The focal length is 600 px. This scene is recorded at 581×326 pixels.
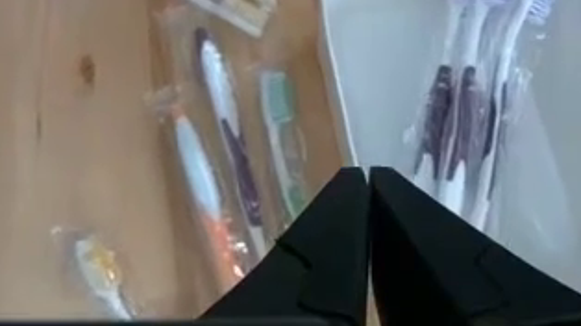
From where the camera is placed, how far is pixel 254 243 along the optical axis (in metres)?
0.32

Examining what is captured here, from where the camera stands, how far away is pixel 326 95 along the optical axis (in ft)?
1.14

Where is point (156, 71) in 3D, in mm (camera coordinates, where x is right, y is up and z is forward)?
(-77, 53, 347)

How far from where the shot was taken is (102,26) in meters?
0.35

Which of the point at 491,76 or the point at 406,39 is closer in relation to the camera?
the point at 491,76

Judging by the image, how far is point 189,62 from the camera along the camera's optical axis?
0.35 metres

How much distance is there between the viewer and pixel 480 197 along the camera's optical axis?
0.29 m

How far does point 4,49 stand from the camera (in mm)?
344

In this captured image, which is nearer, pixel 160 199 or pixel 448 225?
pixel 448 225

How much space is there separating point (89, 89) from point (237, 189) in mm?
102

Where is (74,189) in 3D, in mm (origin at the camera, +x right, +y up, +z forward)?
(-114, -13, 330)

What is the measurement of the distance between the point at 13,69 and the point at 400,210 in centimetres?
31.3

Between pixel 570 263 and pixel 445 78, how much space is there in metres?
0.12

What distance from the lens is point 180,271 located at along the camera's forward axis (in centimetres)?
32.3

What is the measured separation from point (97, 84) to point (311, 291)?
305 mm

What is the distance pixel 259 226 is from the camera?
0.33m

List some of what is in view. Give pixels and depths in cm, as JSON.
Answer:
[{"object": "white bin", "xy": [576, 119], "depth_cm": 31.6}]

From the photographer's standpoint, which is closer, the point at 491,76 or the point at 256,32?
the point at 491,76
